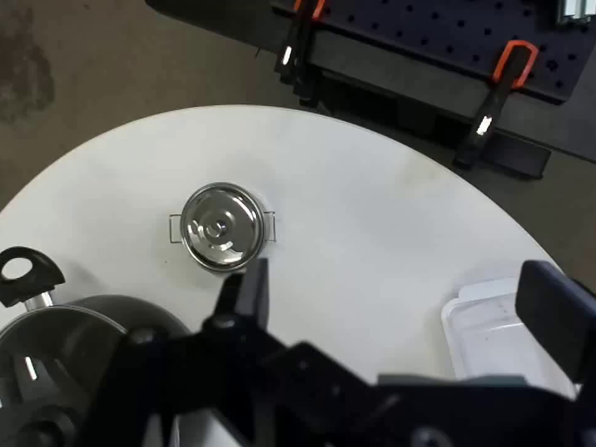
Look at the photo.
The estimated distance from the surface at (431, 274) to the surface at (231, 216) is 22.6 cm.
From where the picture was taken, the surface at (347, 377) is about 9.0 cm away.
The surface at (431, 274) sits 48.2 cm from the camera.
As the crow flies, the surface at (561, 225) to the surface at (293, 112) is 93.3 cm.
The distance separating the surface at (347, 377) and the surface at (524, 255) is roughly 42.8 cm.
The camera is separated from the surface at (524, 255) by 45.7 cm.
Looking at the surface at (293, 112) and the surface at (2, 74), the one further back is the surface at (2, 74).
The scene depth at the surface at (561, 225) is 114.5 cm.
